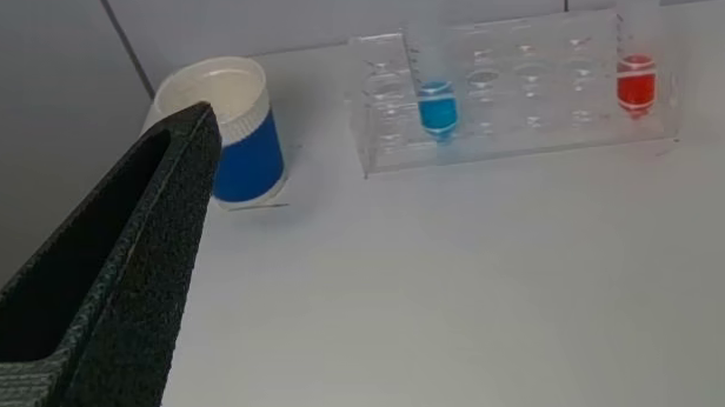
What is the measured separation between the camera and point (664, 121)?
0.54 meters

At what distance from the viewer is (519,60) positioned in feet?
1.98

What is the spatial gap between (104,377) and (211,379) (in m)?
0.42

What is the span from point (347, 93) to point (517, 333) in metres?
0.28

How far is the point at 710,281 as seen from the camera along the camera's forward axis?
0.46 meters

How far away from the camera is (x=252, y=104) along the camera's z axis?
0.52 meters

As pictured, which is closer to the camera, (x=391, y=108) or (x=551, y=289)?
(x=551, y=289)

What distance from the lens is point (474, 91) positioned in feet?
1.90

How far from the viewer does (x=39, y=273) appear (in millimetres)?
90

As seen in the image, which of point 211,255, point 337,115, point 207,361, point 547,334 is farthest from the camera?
point 337,115

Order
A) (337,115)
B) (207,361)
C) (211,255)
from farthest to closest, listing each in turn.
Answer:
1. (337,115)
2. (211,255)
3. (207,361)

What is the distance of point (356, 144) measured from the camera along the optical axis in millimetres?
608

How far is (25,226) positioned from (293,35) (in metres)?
0.48

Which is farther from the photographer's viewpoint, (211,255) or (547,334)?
(211,255)

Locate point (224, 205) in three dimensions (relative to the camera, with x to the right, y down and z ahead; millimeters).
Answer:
(-101, 0, 589)

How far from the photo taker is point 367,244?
0.54 m

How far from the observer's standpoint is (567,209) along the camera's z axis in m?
0.52

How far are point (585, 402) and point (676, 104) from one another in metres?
0.26

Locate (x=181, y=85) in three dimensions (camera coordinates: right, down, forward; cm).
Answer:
(-12.7, -8.5, 56.0)

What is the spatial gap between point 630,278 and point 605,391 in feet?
0.26

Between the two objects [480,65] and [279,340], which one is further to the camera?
[480,65]

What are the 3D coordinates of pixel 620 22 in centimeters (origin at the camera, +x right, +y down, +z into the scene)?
(19.0, -13.3, 53.2)

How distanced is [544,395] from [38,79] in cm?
61.2
